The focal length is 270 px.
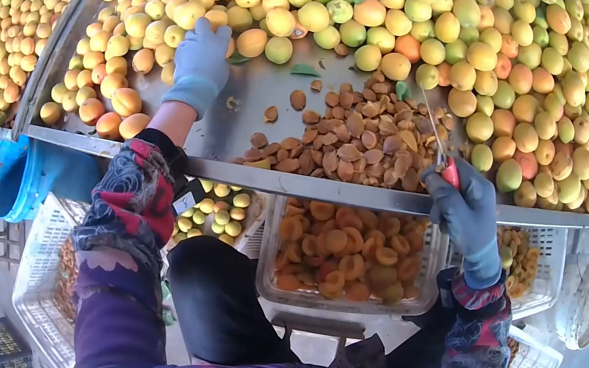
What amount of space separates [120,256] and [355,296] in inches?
17.29

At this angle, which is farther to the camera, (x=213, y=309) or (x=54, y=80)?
(x=54, y=80)

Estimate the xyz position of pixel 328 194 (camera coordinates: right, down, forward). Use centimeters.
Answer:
(4.0, 1.3, 32.2)

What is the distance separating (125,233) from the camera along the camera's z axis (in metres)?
0.214

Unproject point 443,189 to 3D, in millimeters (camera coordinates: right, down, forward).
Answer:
(148, 10, 242)

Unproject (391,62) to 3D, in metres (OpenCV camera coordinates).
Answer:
(0.154, -0.178, 0.368)

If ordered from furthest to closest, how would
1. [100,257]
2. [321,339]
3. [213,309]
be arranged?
1. [321,339]
2. [213,309]
3. [100,257]

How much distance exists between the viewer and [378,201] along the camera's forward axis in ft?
1.054

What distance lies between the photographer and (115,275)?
182mm

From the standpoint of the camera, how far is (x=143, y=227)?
0.224m

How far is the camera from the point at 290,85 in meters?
0.422

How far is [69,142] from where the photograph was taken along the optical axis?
35.3 centimetres

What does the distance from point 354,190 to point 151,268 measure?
0.244 meters

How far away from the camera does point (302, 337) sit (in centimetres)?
69.5

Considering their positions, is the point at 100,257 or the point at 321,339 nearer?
the point at 100,257

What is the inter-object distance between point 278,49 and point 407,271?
480mm

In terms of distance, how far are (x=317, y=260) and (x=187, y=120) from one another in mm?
369

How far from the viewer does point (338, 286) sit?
0.490m

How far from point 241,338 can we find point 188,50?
40.7 cm

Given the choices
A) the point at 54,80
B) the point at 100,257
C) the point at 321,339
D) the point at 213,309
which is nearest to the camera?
the point at 100,257

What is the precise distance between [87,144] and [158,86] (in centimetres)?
16.7

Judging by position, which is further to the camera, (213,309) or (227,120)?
(227,120)

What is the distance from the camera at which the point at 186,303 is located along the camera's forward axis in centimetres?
31.7
